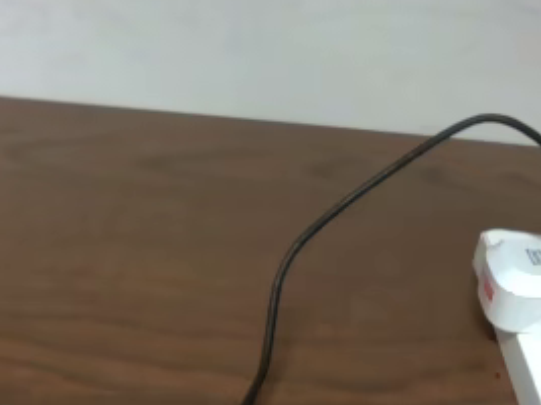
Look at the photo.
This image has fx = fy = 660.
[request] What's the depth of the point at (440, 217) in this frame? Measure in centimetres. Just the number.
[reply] 48.4
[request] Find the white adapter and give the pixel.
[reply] (537, 268)
